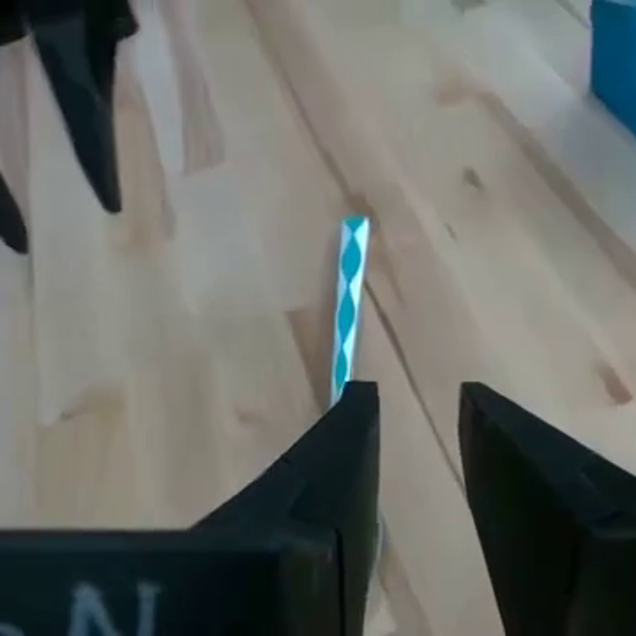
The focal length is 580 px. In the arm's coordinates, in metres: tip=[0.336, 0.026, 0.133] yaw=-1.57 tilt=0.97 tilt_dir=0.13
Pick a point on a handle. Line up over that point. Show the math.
Handle: at (350, 290)
Where the gripper would land: (467, 562)
Offset right in the picture ≈ -0.049 m
Offset up in the picture ≈ 0.133 m
Picture right, in the arm's axes = (cos(yaw), sin(yaw)) = (cos(-1.57), sin(-1.57)) = (0.001, -1.000)
Picture up, in the arm's axes = (-sin(yaw), cos(yaw)) = (1.000, 0.001)
Move = offset right × picture right + offset up × picture up = -0.049 × (0.001, -1.000) + 0.133 × (1.000, 0.001) = (0.133, 0.049) m
Target = tip + move = (0.336, 0.026) + (0.133, 0.049) = (0.469, 0.075) m
Length of the move = √(0.133² + 0.049²) = 0.142 m
Already lined up (within 0.02 m)? 0.142 ≥ 0.02, so no
